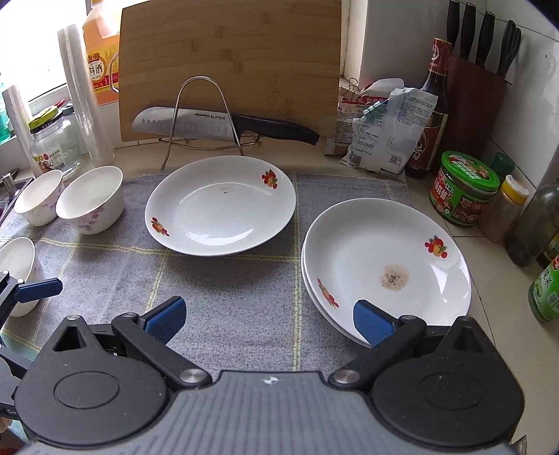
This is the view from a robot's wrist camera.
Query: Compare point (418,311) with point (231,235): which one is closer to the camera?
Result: Point (418,311), it seems.
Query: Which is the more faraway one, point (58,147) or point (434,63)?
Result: Point (58,147) is more distant.
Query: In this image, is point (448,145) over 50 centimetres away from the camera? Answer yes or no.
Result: No.
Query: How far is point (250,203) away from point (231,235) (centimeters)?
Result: Somewhere around 5.7 centimetres.
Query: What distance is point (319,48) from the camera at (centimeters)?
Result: Roughly 29.3 centimetres from the viewpoint.
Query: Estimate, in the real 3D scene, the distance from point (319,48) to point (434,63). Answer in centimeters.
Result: ~17.2 centimetres
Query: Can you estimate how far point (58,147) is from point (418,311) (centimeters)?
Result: Just about 61.5 centimetres.
